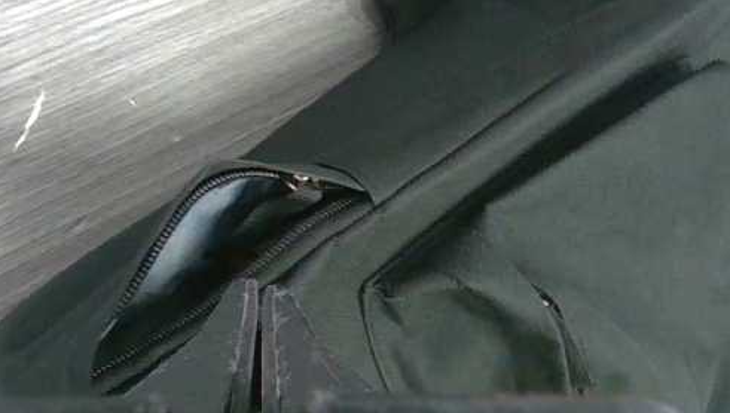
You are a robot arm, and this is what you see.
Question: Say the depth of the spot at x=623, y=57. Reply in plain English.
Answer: The range from the camera to the spot at x=623, y=57 is 253 mm.

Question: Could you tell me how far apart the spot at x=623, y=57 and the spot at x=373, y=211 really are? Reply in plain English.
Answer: Straight-line distance, the spot at x=623, y=57 to the spot at x=373, y=211: 118 mm.

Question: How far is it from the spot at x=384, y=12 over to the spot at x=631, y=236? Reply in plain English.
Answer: The 3D distance between the spot at x=384, y=12 and the spot at x=631, y=236 comes to 156 mm.

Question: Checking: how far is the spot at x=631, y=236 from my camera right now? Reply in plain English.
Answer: The scene depth at the spot at x=631, y=236 is 276 mm.

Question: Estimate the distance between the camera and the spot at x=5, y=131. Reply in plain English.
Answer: The spot at x=5, y=131 lies at roughly 231 mm from the camera.

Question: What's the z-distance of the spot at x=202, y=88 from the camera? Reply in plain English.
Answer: The estimated depth of the spot at x=202, y=88 from the camera is 278 mm.

